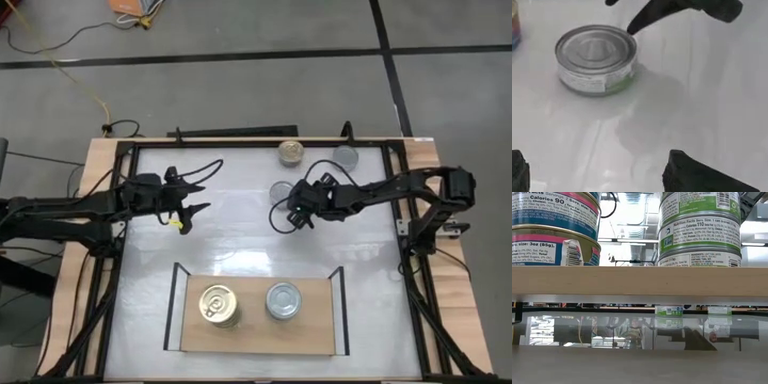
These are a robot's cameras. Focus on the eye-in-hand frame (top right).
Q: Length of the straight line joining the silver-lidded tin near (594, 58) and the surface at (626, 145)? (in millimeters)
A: 102 mm
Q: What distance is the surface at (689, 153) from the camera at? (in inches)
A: 12.2 in
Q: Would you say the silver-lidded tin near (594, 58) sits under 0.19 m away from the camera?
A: no
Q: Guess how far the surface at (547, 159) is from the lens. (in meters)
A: 0.290 m
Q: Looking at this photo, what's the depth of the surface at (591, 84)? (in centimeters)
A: 34.5 cm
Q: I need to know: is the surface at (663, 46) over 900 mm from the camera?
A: no
